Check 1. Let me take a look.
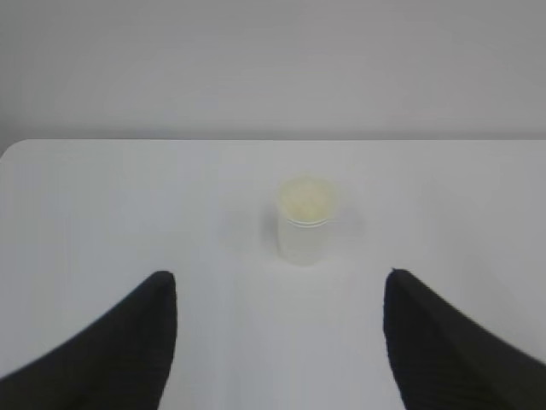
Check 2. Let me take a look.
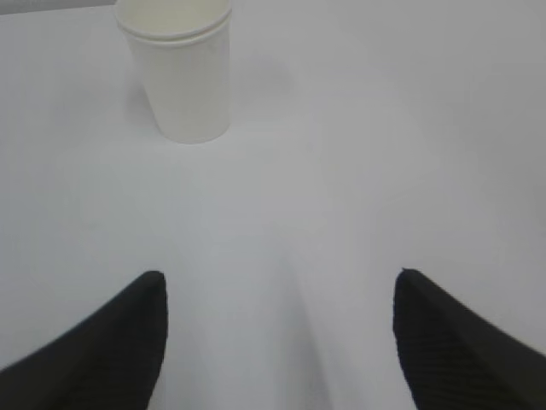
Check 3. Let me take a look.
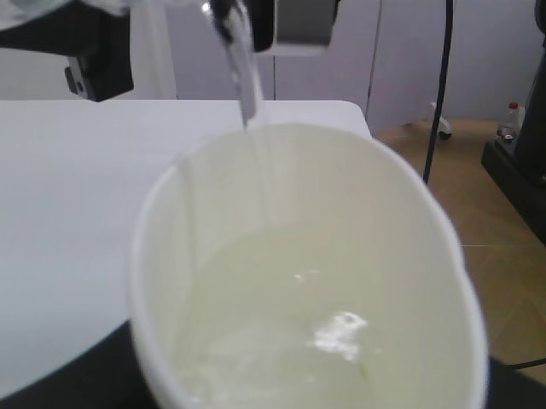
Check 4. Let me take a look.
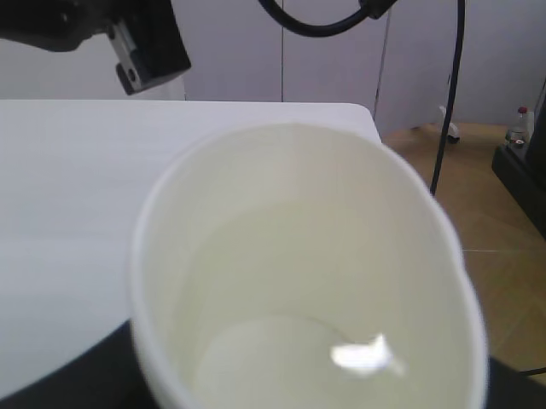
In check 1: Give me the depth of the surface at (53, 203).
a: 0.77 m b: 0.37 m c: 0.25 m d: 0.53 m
d
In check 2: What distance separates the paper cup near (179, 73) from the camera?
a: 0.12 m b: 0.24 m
b
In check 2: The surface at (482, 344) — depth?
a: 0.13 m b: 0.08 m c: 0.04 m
b
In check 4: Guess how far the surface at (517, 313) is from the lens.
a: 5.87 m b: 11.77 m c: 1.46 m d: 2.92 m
c
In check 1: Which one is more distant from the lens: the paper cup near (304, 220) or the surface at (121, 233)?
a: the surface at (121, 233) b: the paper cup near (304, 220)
a
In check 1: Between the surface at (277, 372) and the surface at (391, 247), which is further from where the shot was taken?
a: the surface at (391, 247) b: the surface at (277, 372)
a
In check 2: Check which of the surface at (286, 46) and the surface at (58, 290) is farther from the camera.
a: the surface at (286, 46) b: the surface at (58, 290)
a
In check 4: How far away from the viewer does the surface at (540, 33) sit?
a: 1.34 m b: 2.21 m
b
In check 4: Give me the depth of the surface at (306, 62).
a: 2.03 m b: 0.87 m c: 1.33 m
a
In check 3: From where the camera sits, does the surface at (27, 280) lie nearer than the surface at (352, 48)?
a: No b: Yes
b
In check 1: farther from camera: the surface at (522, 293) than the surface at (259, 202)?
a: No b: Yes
a
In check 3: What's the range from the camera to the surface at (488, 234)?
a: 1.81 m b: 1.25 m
a
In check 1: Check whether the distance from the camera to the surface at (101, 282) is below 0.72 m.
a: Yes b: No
a
